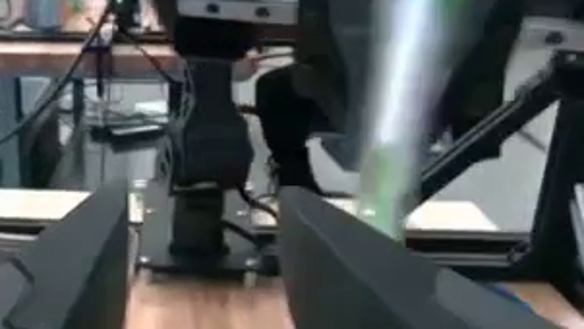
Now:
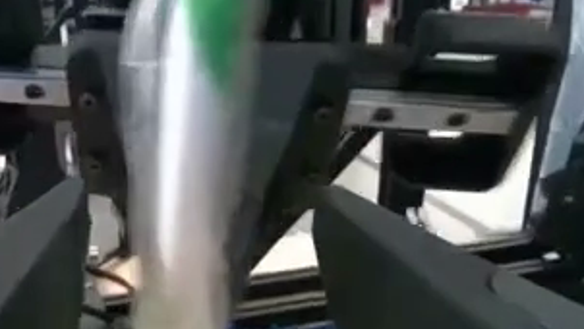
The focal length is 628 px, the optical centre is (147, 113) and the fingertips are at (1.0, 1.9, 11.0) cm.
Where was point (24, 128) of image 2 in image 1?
[241, 44]
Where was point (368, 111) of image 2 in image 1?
[541, 34]
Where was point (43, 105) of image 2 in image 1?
[268, 23]
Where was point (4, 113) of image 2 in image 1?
[233, 29]
